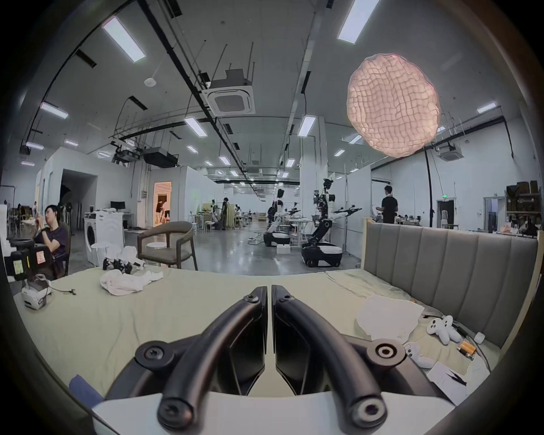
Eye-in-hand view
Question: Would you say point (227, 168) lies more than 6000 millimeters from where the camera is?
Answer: Yes.

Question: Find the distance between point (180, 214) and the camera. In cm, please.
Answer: 641

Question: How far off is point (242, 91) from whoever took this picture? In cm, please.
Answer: 249

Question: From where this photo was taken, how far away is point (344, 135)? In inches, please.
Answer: 251

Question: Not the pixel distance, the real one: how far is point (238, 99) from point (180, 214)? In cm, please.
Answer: 550

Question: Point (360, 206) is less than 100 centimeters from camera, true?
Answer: No.

